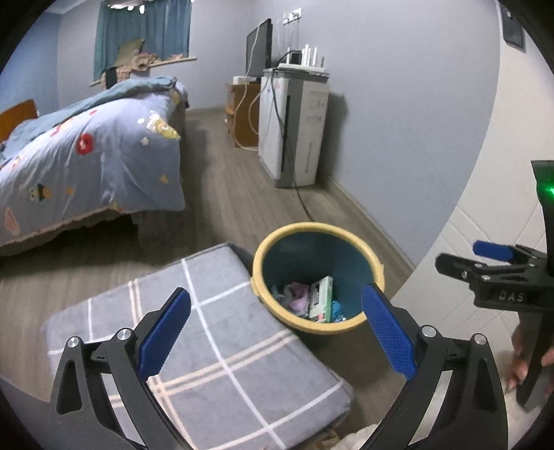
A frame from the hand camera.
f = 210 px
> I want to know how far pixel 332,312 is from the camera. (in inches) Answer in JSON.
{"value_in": 19.4}
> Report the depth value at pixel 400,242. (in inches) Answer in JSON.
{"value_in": 28.1}
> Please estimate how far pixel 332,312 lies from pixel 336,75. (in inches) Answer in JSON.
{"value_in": 40.4}
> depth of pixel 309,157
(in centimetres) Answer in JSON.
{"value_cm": 104.4}
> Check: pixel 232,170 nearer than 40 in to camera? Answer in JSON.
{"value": false}
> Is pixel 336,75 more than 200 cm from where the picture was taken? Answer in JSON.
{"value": false}
